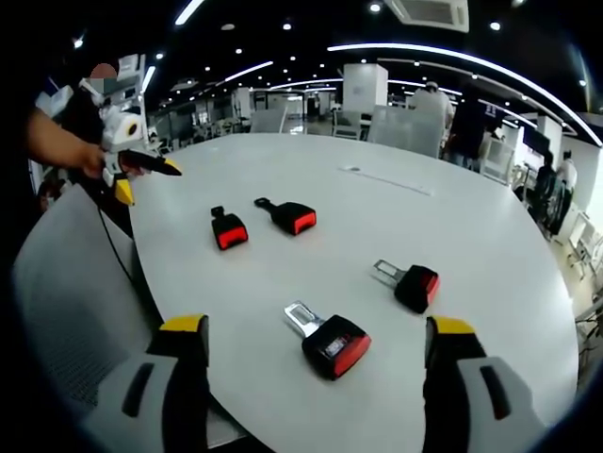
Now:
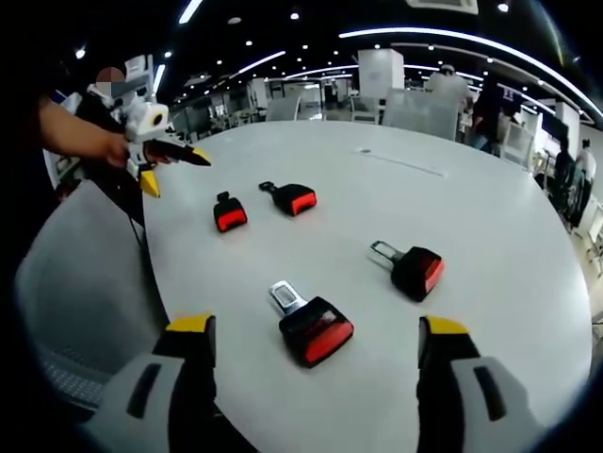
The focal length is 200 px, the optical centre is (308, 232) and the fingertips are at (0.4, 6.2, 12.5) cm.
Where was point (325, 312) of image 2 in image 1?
[346, 329]
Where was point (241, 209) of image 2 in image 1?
[242, 226]
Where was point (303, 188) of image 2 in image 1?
[303, 207]
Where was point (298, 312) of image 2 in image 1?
[319, 331]
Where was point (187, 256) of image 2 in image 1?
[186, 272]
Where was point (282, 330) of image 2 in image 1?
[307, 349]
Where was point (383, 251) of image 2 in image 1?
[386, 270]
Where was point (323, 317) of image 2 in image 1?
[345, 333]
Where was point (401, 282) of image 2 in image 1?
[404, 297]
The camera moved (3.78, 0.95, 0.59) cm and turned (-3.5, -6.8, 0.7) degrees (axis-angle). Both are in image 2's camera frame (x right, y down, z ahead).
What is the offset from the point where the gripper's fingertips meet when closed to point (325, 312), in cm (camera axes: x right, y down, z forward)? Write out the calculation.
Same point in image 1: (346, 329)
Lens distortion: small
Without the rotation = (346, 329) rotated by (3.5, 6.8, -0.7) degrees = (371, 316)
Parallax in x = 371 - 325 = 46 px
Pixels from centre = 371 - 308 = 63 px
Depth = (focal length * move right - pixels from centre * move ahead) / parallax = (200 * 3.78 - 63 * 0.59) / 46 = (756 - 37.17) / 46 = 718.83 / 46 = 15.6 cm
Right of the camera: about 1.4 cm
Down from the camera: about 6.7 cm
Offset = (right, down, depth) - fingertips = (1.4, 6.7, 15.6) - (0.4, 6.2, 12.5) = (1.0, 0.5, 3.1) cm
Between the fingers? no
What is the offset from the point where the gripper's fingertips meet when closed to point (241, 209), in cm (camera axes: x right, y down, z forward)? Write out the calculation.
Same point in image 1: (242, 226)
Lens distortion: small
Without the rotation = (242, 226) rotated by (3.5, 6.8, -0.7) degrees = (267, 215)
Parallax in x = 267 - 241 = 26 px
Pixels from centre = 267 - 308 = -41 px
Depth = (focal length * move right - pixels from centre * move ahead) / parallax = (200 * 3.78 - (-41) * 0.59) / 26 = (756 - (-24.19)) / 26 = 780.19 / 26 = 30.0 cm
Right of the camera: about -10.5 cm
Down from the camera: about -3.6 cm
Offset = (right, down, depth) - fingertips = (-10.5, -3.6, 30.0) - (0.4, 6.2, 12.5) = (-10.9, -9.8, 17.5) cm
Between the fingers? no
